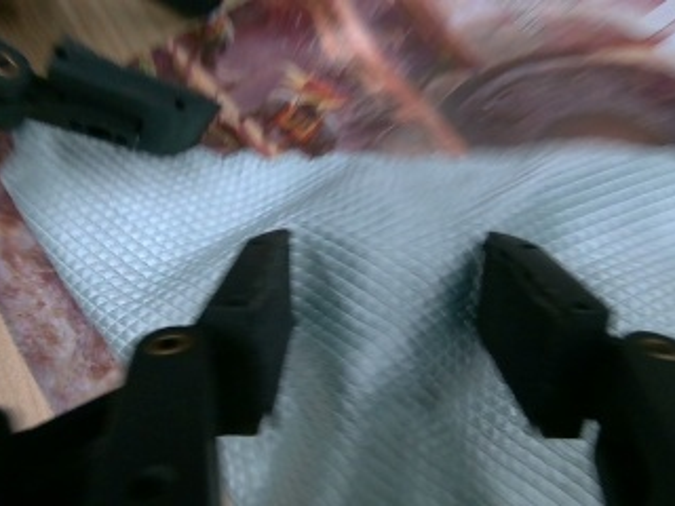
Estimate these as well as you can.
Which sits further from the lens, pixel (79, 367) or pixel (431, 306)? Pixel (79, 367)
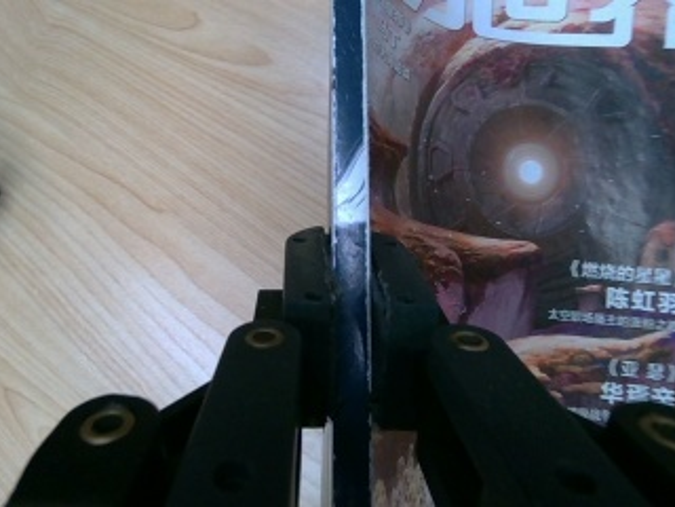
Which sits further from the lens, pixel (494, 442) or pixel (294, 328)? Pixel (294, 328)
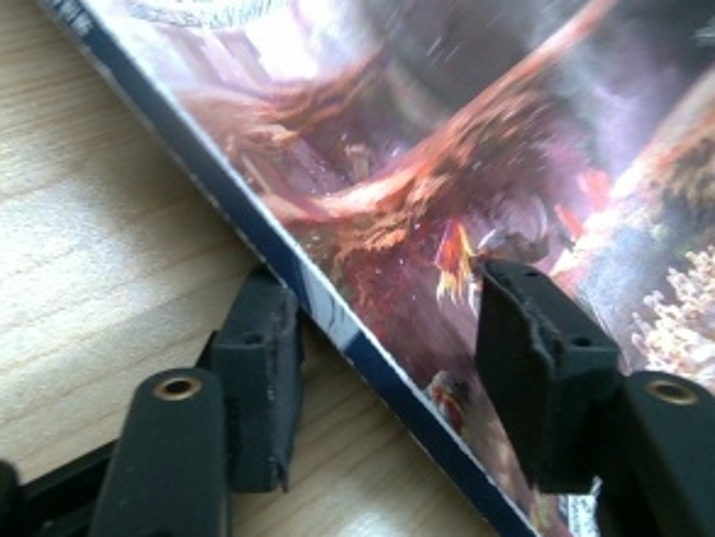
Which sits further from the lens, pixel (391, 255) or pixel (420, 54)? Pixel (420, 54)
